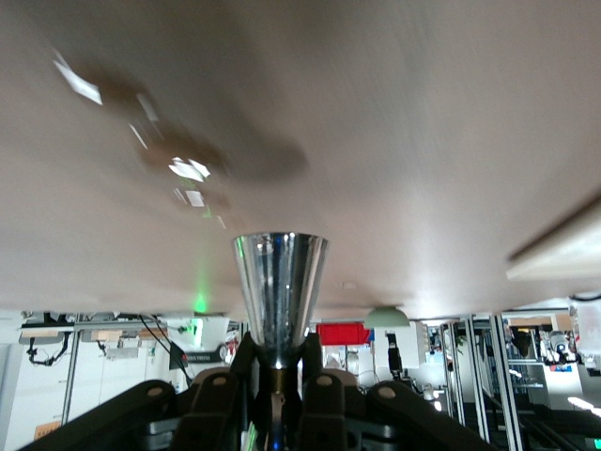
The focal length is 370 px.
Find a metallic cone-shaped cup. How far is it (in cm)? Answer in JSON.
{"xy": [280, 265], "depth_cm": 12.9}
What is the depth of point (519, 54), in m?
0.089
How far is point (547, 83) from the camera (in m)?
0.100
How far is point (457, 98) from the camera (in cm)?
10.6
